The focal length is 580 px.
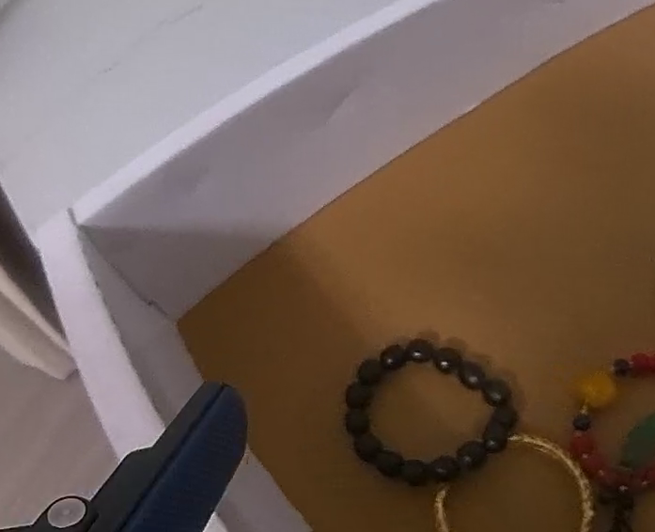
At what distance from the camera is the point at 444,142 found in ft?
1.045

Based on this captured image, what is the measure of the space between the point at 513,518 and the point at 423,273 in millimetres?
123

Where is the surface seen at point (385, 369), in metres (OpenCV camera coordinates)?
(0.025, 0.046, 0.253)

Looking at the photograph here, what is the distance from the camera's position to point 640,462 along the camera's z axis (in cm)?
20.4

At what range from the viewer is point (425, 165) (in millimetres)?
313

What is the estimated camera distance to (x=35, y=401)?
1.213 metres

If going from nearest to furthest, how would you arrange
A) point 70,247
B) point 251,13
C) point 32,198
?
point 70,247 < point 32,198 < point 251,13

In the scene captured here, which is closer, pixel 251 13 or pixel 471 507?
pixel 471 507

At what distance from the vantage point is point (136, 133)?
41.3cm

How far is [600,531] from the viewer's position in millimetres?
195

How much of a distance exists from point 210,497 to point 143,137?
0.356m

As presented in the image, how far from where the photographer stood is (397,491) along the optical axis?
22.6 centimetres

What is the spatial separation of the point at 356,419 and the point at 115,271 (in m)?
0.124

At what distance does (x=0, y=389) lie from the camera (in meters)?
1.251

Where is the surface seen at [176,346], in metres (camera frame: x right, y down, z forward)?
(-0.073, 0.038, 0.267)

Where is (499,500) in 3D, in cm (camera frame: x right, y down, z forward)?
(6.4, 9.6, 21.3)

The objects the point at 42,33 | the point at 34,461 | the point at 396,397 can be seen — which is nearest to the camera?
the point at 396,397

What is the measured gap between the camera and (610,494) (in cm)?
20.1

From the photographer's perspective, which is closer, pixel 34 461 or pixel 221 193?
pixel 221 193

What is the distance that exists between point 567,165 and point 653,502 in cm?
18.3

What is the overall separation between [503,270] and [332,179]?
0.328 feet

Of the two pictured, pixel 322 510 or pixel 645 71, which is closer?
pixel 322 510

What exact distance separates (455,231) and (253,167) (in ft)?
0.345
